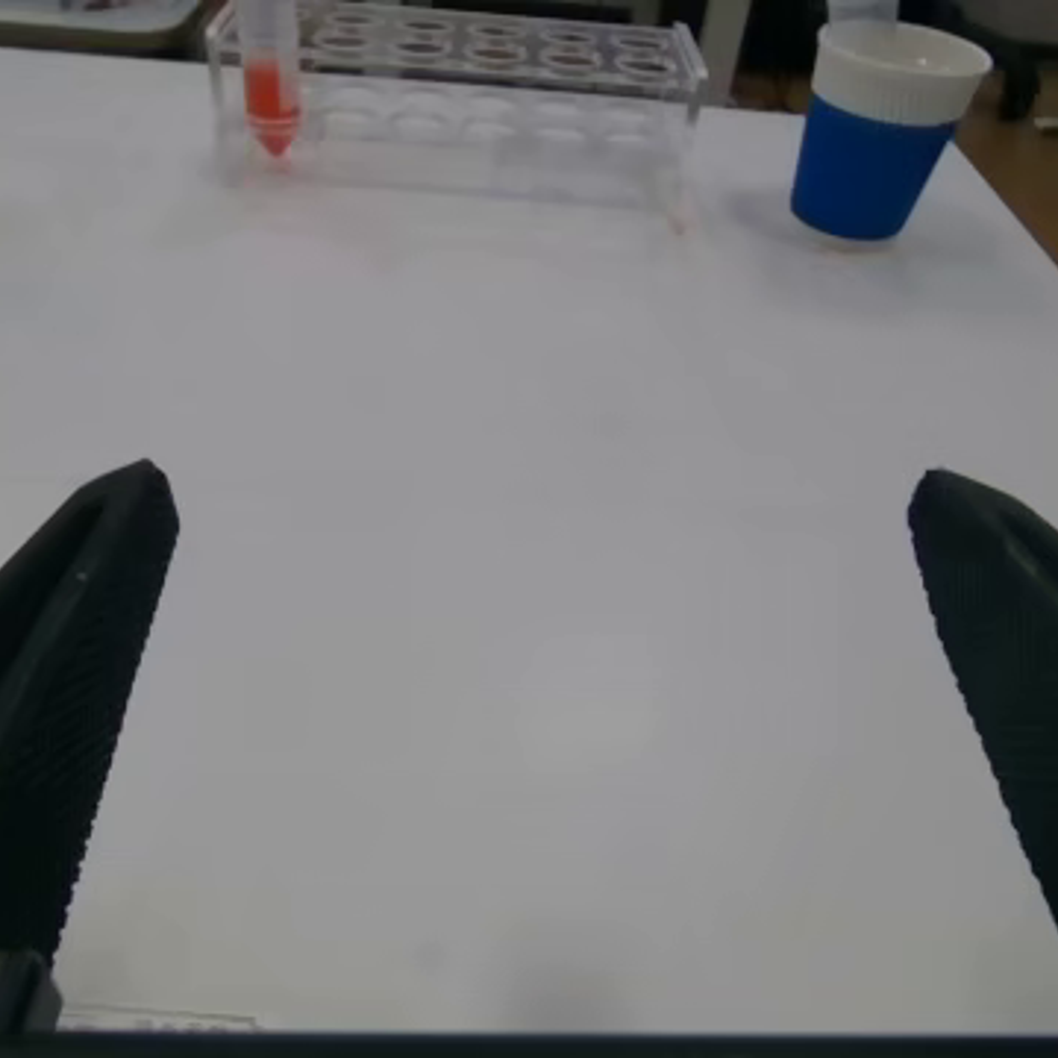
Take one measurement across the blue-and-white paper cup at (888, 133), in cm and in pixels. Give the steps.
Actual size ≈ 6.4 cm
Endpoints: (805, 118), (944, 143)
Size in the image = √((944 − 805)² + (143 − 118)²) = 141 px
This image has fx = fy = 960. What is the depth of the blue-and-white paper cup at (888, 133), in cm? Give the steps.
Depth = focal length × actual size / size in the image = 960 × 6.4 / 141 = 43.6 cm
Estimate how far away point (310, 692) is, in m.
0.272
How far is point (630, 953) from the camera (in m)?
0.226
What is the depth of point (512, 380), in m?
0.386
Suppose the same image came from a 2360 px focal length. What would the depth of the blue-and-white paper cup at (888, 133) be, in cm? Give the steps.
Depth = focal length × actual size / size in the image = 2360 × 6.4 / 141 = 107.1 cm
